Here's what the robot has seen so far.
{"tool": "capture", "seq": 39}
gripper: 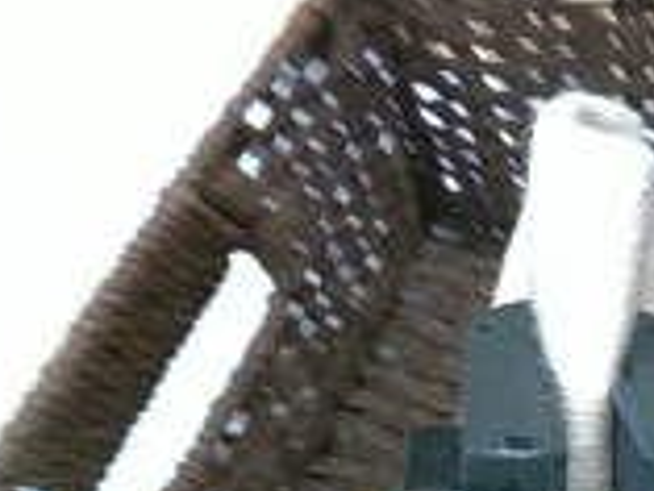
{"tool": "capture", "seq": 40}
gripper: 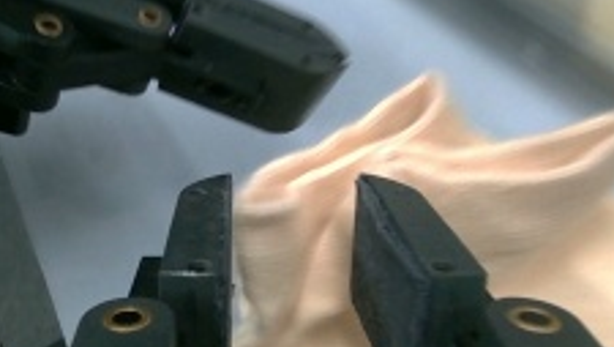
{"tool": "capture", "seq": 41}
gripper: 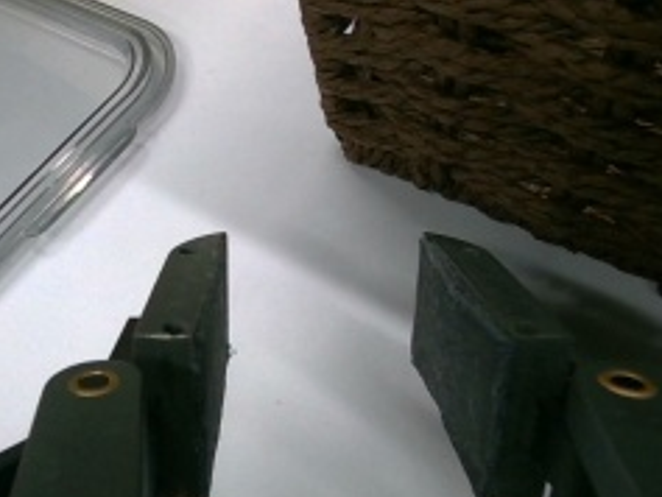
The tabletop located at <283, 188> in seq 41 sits 155 mm from the camera.
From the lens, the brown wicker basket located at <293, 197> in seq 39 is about 246 mm away.
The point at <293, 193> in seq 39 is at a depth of 246 mm.
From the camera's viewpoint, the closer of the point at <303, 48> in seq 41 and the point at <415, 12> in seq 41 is the point at <415, 12> in seq 41.
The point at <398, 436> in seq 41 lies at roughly 120 mm from the camera.
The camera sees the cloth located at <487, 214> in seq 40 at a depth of 101 mm.
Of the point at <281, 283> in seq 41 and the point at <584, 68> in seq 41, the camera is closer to the point at <584, 68> in seq 41.
